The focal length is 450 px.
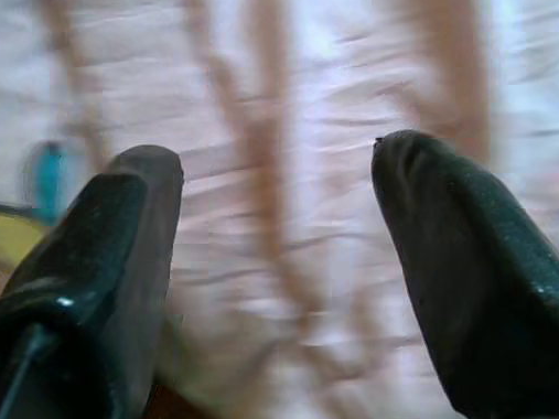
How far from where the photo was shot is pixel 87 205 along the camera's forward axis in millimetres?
63

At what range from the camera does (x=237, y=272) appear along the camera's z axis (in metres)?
0.17

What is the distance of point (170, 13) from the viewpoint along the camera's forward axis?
184 mm

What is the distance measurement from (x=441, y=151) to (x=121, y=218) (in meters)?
0.05

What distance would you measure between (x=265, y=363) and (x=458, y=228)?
124 mm

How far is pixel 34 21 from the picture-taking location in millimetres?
177

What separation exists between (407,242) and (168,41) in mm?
141

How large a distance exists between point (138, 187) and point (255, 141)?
10.5 cm

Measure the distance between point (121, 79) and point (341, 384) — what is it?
0.485 ft

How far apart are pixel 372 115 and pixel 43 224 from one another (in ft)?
0.45

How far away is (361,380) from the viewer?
167mm

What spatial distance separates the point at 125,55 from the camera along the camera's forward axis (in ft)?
0.58

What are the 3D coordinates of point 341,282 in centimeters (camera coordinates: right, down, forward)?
(2.4, 2.9, 16.9)

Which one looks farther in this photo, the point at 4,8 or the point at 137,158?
the point at 4,8

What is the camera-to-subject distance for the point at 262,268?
0.543ft

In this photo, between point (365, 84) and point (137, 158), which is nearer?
point (137, 158)

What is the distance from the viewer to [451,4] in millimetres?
180

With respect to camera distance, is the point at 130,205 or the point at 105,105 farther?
the point at 105,105

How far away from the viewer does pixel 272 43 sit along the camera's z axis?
0.601ft

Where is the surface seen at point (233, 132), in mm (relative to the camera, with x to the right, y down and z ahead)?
(-18, -29, 170)

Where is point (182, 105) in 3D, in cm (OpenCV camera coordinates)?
(-3.9, -4.1, 17.4)
